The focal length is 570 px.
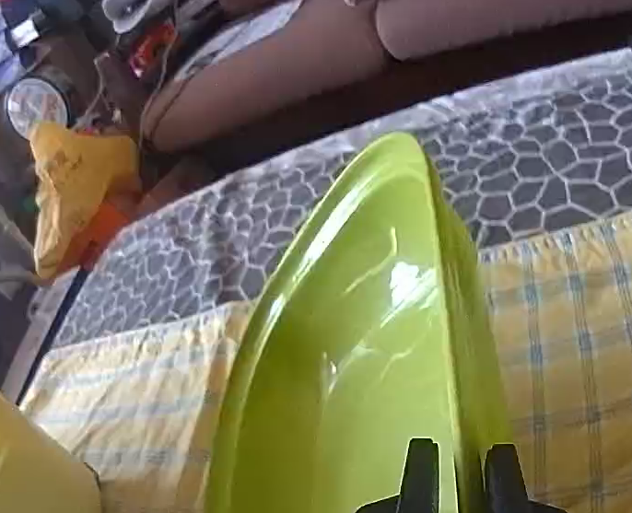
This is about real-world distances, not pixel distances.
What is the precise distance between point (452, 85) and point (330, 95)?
0.811 feet

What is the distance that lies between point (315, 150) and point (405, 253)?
441mm

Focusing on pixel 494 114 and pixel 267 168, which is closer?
pixel 494 114

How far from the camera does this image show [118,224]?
49.67 inches

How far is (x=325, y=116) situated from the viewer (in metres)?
1.160

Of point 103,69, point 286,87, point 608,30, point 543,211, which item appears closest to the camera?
point 543,211

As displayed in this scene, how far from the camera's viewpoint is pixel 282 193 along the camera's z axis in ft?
1.996

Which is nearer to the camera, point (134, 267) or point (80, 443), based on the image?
point (80, 443)

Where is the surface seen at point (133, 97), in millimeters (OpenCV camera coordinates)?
(-456, -383, 1293)

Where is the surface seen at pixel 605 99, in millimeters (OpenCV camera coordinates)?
(253, -149, 451)

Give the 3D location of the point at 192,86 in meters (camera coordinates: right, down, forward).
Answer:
(-0.288, -0.376, 1.211)

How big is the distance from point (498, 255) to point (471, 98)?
9.91 inches

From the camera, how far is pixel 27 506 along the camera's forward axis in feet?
1.038

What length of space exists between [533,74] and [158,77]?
104.5cm

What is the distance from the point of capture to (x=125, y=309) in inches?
24.23

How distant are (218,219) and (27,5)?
5.162ft

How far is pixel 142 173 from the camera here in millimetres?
1322

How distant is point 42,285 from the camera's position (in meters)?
1.314

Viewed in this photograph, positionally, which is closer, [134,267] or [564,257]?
[564,257]

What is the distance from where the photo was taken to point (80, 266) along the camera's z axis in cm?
118.5

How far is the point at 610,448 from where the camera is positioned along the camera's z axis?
0.241 meters

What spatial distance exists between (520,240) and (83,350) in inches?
19.05

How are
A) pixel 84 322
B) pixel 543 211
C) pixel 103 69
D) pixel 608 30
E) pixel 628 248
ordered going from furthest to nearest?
1. pixel 103 69
2. pixel 608 30
3. pixel 84 322
4. pixel 543 211
5. pixel 628 248
